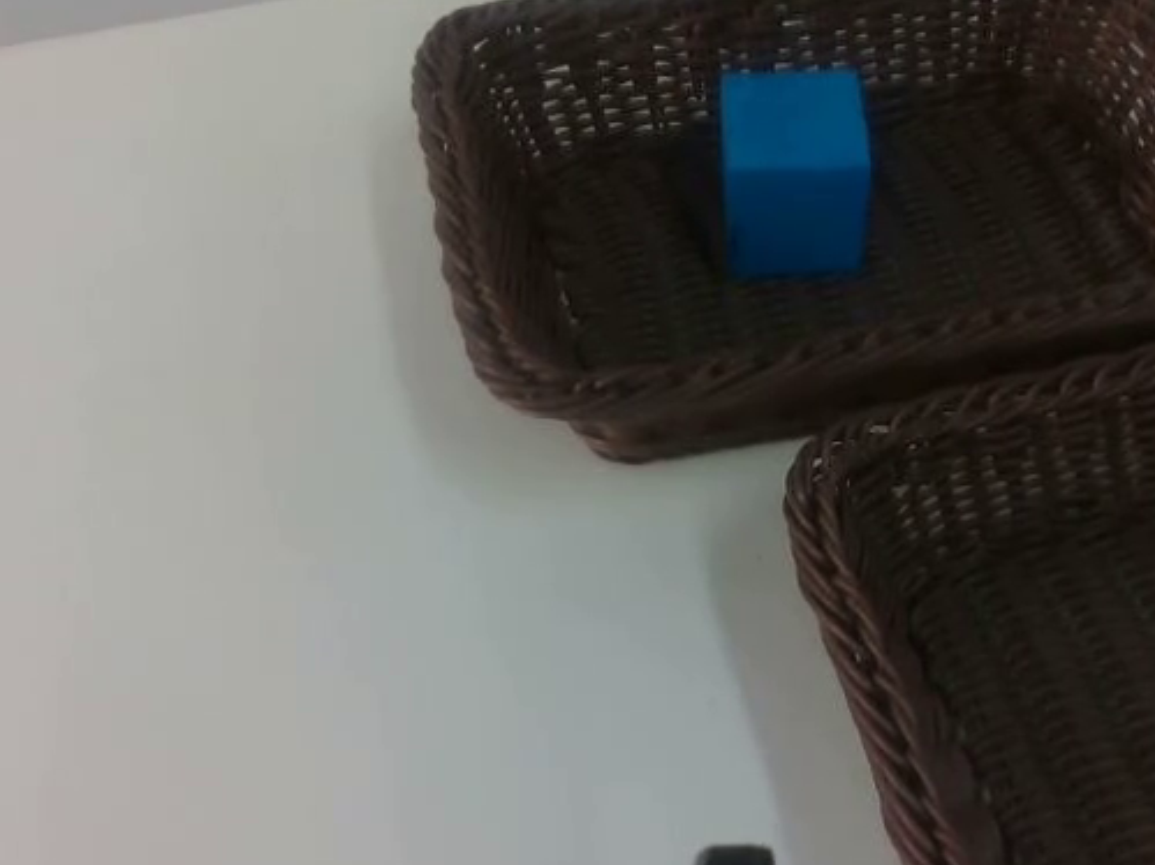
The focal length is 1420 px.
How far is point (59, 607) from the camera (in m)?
0.46
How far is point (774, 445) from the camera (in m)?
0.50
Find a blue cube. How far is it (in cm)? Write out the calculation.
Pixel: (795, 135)
Edges: (792, 72), (800, 273)
Size in pixels = √((800 − 792)² + (273 − 72)²) = 201 px
Actual size ≈ 6.9 cm
Distance = focal length × actual size / size in pixels = 1420 × 6.9 / 201 = 48.7 cm
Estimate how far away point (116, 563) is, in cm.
46.9
